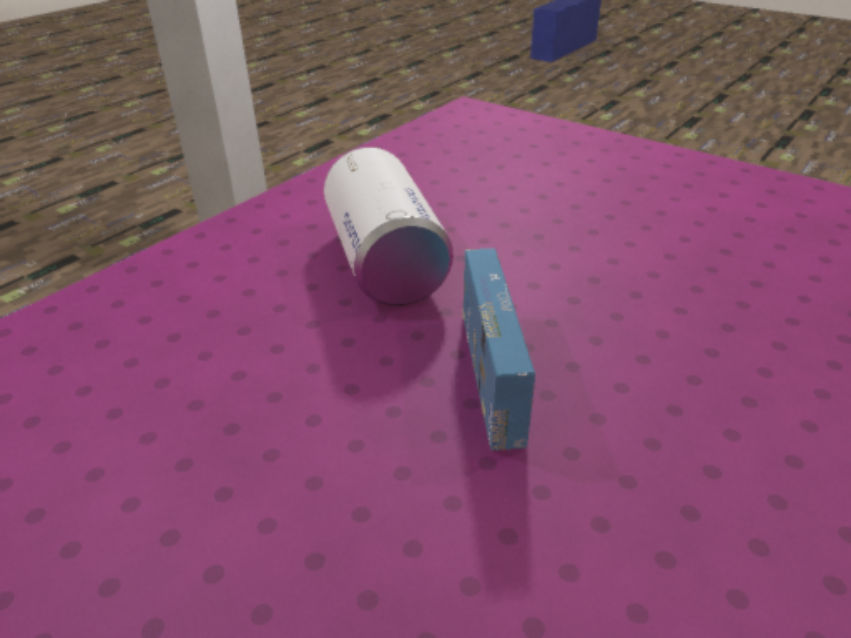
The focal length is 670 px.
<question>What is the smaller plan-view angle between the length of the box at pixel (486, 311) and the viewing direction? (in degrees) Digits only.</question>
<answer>4</answer>
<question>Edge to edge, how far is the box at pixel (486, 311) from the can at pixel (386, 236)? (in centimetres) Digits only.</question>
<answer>2.1</answer>
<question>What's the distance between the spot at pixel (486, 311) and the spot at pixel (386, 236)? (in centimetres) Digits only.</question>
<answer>9.2</answer>
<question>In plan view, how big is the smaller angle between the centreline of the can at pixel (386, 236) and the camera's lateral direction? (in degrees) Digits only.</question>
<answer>74</answer>
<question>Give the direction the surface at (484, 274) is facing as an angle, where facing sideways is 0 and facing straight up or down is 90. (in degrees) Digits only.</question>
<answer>90</answer>
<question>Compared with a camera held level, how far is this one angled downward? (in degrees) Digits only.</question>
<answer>37</answer>
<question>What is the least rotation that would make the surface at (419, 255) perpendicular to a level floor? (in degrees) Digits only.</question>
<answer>0</answer>
